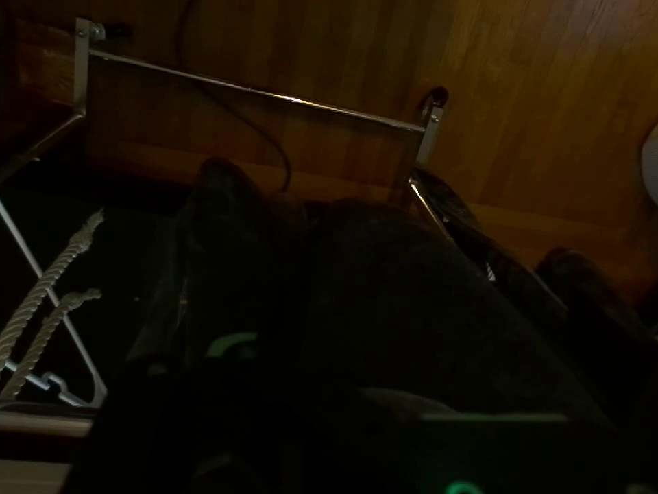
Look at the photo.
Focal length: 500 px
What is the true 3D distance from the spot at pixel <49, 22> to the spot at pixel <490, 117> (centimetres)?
Approximately 99.3 cm.
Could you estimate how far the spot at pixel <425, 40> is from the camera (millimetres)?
Approximately 1129 mm.
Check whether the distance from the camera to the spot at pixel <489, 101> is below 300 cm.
Yes.
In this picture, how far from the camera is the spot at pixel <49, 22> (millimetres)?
Approximately 1035 mm.
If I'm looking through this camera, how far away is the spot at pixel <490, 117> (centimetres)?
Approximately 123.1 cm.
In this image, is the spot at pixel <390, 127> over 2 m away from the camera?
No.
